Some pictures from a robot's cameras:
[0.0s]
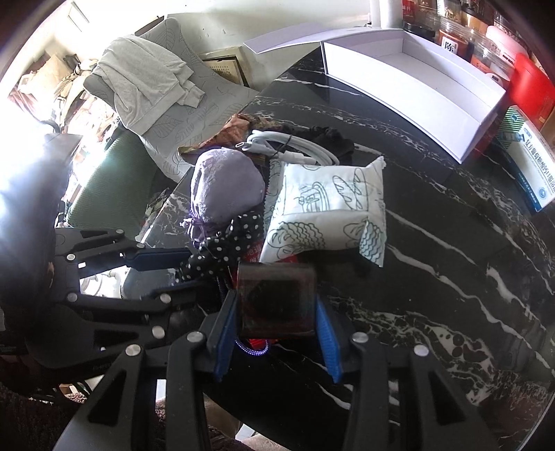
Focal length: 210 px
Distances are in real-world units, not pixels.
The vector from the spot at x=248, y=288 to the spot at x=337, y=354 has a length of 5.7 cm.
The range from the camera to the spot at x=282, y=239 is 11.6 cm.
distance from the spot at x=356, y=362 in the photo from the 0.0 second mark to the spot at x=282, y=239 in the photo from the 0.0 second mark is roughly 7.4 cm
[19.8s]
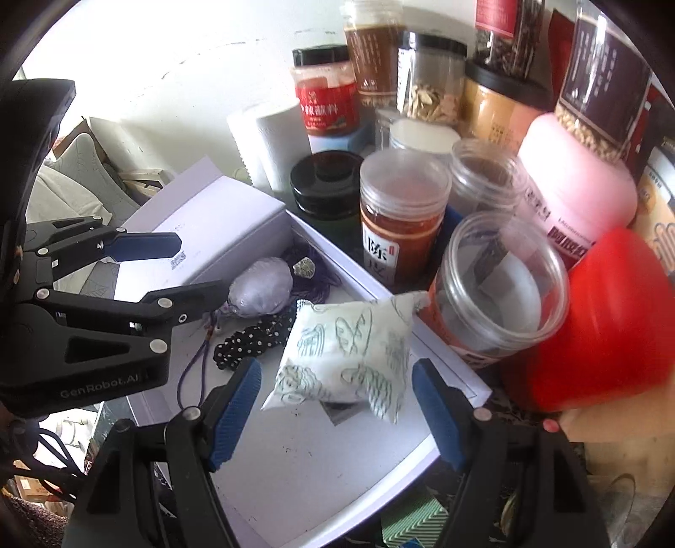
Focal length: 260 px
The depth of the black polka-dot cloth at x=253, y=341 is 20.6 cm.
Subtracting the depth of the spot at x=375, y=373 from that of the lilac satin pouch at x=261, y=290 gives 7.4 cm.
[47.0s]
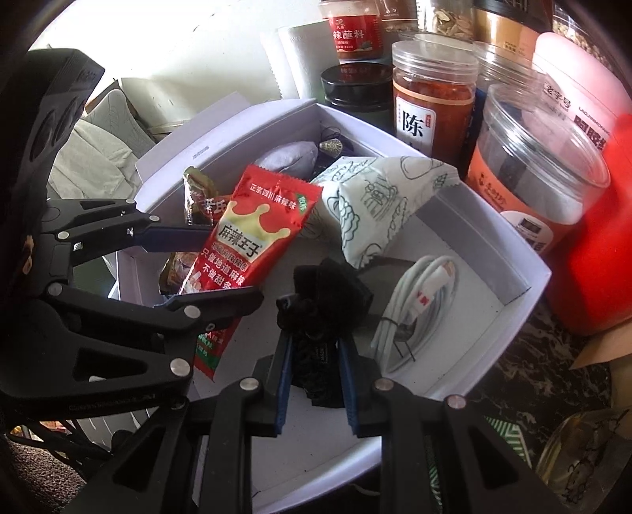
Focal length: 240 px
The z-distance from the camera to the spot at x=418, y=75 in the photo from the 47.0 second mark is 10.4 cm.
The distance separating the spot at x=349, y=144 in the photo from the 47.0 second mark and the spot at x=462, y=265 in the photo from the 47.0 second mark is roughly 13.1 cm.
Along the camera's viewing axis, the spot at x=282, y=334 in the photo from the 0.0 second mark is 10.2 cm out.
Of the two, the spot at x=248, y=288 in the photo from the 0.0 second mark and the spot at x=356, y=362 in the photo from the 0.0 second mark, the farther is the spot at x=248, y=288 in the photo from the 0.0 second mark.
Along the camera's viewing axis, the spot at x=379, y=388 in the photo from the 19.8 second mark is 12.5 cm out.
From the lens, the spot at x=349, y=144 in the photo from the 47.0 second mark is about 18.4 cm away.
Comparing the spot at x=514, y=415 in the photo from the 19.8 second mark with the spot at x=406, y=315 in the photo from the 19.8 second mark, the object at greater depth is the spot at x=514, y=415 in the photo from the 19.8 second mark.
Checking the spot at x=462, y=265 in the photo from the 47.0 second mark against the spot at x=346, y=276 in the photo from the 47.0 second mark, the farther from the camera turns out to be the spot at x=462, y=265 in the photo from the 47.0 second mark.
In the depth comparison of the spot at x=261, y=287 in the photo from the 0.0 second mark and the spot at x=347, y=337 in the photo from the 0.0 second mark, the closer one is the spot at x=347, y=337 in the photo from the 0.0 second mark.
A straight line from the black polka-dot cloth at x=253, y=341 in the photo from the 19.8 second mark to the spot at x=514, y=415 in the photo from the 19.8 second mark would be 24.4 cm long.
